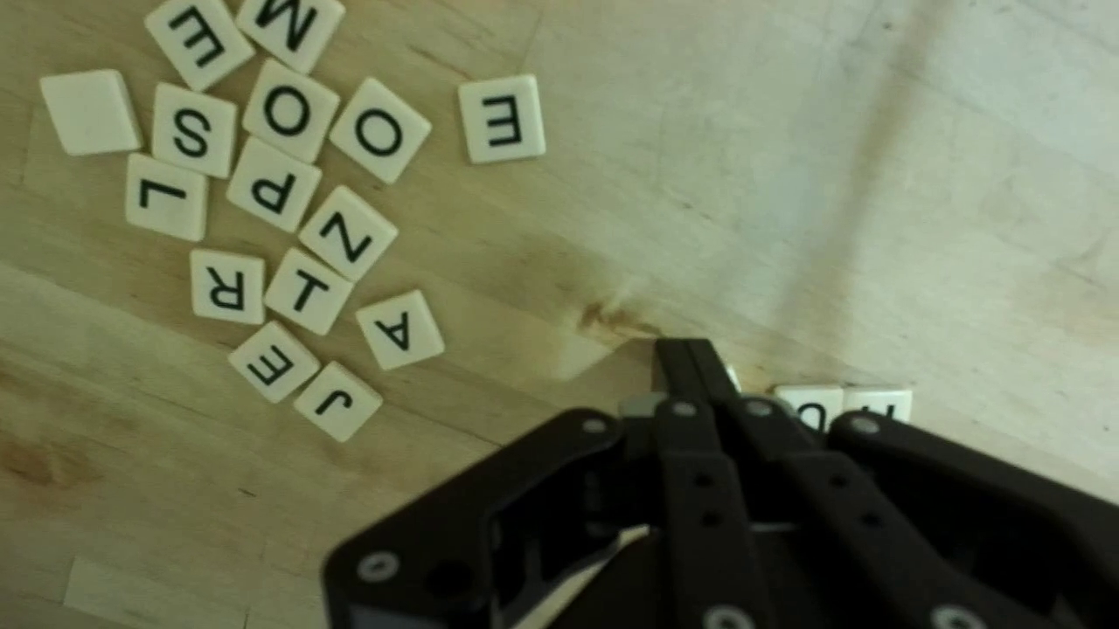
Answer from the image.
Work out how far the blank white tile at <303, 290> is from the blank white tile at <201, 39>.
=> Approx. 6.3 centimeters.
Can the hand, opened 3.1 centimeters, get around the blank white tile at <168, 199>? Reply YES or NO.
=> YES.
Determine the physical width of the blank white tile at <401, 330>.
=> Approx. 1.9 centimeters.
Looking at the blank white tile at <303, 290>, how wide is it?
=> Approx. 1.9 centimeters.
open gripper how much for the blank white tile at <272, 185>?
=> Approx. 1.9 centimeters.
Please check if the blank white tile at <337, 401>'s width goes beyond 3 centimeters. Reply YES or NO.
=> NO.
